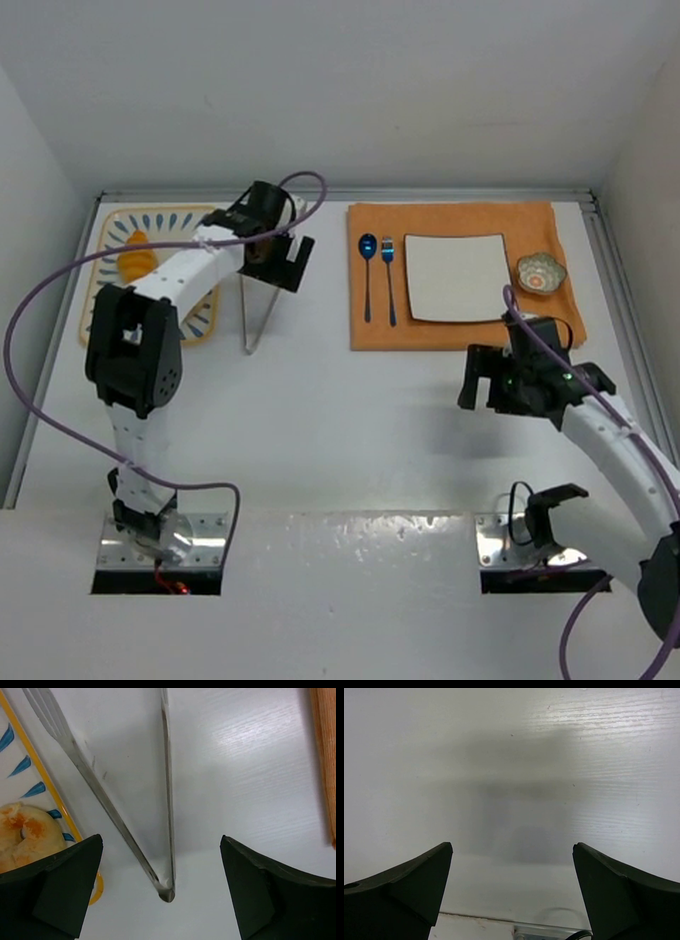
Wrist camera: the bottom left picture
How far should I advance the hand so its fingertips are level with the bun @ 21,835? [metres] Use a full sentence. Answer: Counting only the direction the gripper points, the bun @ 21,835 is ahead of the jaw tips by 0.061m.
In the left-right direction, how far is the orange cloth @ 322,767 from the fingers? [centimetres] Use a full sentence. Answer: Measured sideways from the fingers, the position of the orange cloth @ 322,767 is 15.7cm to the right.
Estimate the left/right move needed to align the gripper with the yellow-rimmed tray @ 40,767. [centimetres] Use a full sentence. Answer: I need to move sideways to line up with the yellow-rimmed tray @ 40,767, and the move is 13.8cm to the left.
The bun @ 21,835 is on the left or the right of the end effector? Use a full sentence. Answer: The bun @ 21,835 lies to the gripper's left.
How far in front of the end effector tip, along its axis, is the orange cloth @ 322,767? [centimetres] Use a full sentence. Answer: The axial distance from the jaws to the orange cloth @ 322,767 is 8.1cm.
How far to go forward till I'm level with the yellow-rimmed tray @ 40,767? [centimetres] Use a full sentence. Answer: Only counting the approach direction, the yellow-rimmed tray @ 40,767 is forward of the fingertip plane by 10.6cm.
